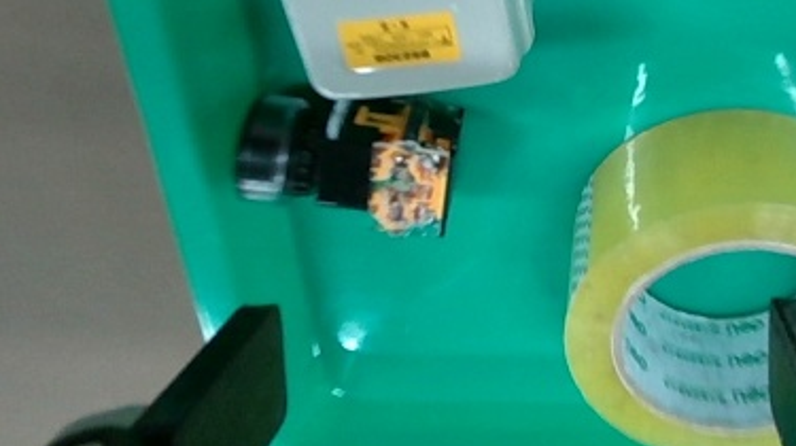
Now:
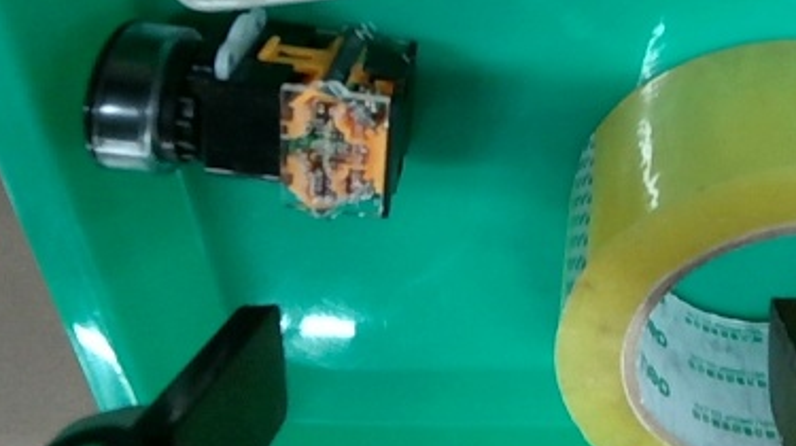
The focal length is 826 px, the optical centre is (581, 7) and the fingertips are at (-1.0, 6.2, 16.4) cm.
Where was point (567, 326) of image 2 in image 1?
[573, 315]
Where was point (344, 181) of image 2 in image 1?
[414, 210]
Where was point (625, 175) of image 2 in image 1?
[614, 206]
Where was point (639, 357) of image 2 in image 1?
[624, 339]
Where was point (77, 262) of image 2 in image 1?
[217, 266]
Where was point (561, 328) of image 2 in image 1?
[568, 316]
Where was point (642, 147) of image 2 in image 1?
[627, 187]
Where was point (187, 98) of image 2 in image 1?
[306, 152]
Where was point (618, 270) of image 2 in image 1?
[610, 275]
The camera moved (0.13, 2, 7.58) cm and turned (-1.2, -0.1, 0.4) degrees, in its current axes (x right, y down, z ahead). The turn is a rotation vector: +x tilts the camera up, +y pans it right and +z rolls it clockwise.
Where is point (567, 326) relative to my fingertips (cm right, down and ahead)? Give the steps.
In image 1: (573, 315)
Lens distortion: small
Corrected for the turn = (573, 315) rotated by (1.2, 0.1, -0.4) degrees = (577, 295)
Disparity in y = 295 − 326 = -31 px
Pixels from centre = 295 − 7 = 288 px
Depth = (focal length × move down − pixels from centre × move ahead) ÷ disparity = (826 × 2 − 288 × 7.58) ÷ (-31) = (1652 − 2183.04) ÷ (-31) = -531.04 ÷ (-31) = 17.1 cm
Right of the camera = (x − centre x) × depth ÷ focal length = (567 − 581) × 17.1 ÷ 826 = -0.3 cm
Down from the camera = (y − centre y) × depth ÷ focal length = (326 − 7) × 17.1 ÷ 826 = 6.6 cm
Offset = (right, down, depth) − fingertips = (-0.3, 6.6, 17.1) − (-1.0, 6.2, 16.4) = (0.7, 0.4, 0.7) cm
Between the fingers? maybe
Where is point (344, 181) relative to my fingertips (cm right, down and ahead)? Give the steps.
In image 1: (414, 210)
Lens distortion: small
Corrected for the turn = (414, 210) rotated by (1.2, 0.1, -0.4) degrees = (418, 193)
Disparity in x = 418 − 344 = 74 px
Pixels from centre = 418 − 581 = -163 px
Depth = (focal length × move right − pixels from centre × move ahead) ÷ disparity = (826 × 0.13 − (-163) × 7.58) ÷ 74 = (107.38 − (-1235.54)) ÷ 74 = 1342.92 ÷ 74 = 18.1 cm
Right of the camera = (x − centre x) × depth ÷ focal length = (344 − 581) × 18.1 ÷ 826 = -5.2 cm
Down from the camera = (y − centre y) × depth ÷ focal length = (181 − 7) × 18.1 ÷ 826 = 3.8 cm
Offset = (right, down, depth) − fingertips = (-5.2, 3.8, 18.1) − (-1.0, 6.2, 16.4) = (-4.2, -2.4, 1.7) cm
Between the fingers? no
